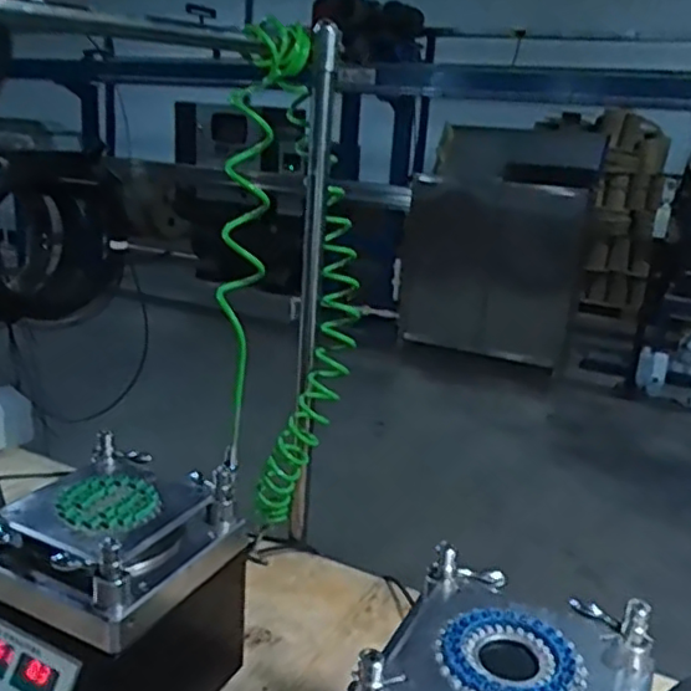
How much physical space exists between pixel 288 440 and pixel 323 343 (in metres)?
0.164

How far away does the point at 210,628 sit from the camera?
1018 mm

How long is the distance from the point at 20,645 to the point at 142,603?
5.31 inches

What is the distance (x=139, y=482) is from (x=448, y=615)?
385mm

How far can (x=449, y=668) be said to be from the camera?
58.4 cm

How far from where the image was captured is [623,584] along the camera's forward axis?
2.383m

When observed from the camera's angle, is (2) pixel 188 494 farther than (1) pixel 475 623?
Yes

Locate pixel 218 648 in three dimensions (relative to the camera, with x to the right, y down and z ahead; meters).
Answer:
(-0.176, 0.417, 1.007)

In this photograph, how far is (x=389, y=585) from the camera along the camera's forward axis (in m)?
1.127

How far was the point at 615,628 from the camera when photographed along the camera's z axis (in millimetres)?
644

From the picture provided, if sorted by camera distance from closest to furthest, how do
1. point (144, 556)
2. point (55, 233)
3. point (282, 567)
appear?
point (144, 556) → point (282, 567) → point (55, 233)

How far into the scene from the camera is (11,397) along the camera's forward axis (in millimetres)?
1525

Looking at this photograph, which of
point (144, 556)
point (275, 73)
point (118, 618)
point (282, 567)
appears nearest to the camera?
point (118, 618)

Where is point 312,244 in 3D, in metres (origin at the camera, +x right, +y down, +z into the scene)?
(-0.047, -0.145, 1.050)

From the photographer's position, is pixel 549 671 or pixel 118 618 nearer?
pixel 549 671

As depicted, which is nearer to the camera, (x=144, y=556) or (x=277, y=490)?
(x=144, y=556)

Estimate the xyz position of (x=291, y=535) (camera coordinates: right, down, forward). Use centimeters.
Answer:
(-8.9, 31.2, 120.3)

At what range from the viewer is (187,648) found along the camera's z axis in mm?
946

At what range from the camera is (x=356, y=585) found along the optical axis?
3.662 ft

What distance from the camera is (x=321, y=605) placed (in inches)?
41.44

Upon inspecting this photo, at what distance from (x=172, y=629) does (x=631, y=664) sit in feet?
1.874

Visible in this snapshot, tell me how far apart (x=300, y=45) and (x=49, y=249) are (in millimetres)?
900

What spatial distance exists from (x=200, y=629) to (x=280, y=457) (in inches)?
10.83
